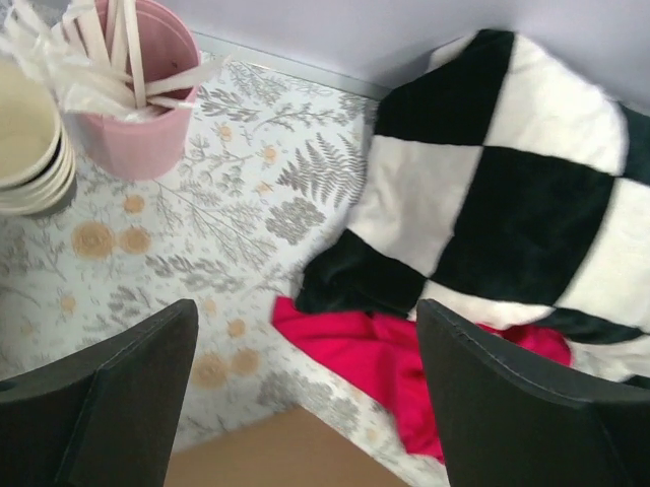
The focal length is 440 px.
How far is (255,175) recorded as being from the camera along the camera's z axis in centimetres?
51.6

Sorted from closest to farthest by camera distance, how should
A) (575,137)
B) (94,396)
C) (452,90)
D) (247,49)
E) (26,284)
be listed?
(94,396) < (26,284) < (575,137) < (452,90) < (247,49)

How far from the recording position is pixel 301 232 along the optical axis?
0.53 m

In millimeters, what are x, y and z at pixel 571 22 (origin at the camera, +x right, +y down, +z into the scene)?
(263, -236, 471)

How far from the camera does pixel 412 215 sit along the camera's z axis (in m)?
0.52

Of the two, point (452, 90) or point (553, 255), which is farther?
point (452, 90)

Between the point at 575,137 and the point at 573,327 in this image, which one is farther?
the point at 573,327

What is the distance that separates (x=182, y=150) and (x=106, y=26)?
14.5 cm

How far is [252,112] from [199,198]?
0.414ft

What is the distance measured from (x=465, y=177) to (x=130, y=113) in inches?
13.15

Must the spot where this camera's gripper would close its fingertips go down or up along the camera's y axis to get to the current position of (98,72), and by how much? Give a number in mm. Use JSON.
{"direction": "up", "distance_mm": 137}

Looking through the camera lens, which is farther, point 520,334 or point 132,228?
point 520,334

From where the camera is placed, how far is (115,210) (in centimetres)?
45.2

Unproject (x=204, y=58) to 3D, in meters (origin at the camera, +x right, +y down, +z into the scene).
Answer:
(-0.142, -0.218, 0.511)

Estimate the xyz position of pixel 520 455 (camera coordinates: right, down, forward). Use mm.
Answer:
(34, 37, 77)

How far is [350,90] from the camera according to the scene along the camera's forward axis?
0.58 metres

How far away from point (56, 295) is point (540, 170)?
0.50 meters

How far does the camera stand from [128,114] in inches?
12.88

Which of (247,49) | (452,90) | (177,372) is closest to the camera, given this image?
(177,372)

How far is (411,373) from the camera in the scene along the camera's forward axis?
53.4 centimetres

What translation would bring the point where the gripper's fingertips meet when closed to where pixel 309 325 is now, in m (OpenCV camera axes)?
(-0.013, 0.075, 0.358)

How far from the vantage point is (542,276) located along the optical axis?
464 mm

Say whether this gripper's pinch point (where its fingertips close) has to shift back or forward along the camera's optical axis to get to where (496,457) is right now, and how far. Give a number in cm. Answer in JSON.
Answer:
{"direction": "back", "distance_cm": 6.3}

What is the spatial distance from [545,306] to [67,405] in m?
0.51

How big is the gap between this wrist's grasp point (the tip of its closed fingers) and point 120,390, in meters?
0.07

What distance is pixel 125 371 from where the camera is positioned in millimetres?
89

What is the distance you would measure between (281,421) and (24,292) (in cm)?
28.8
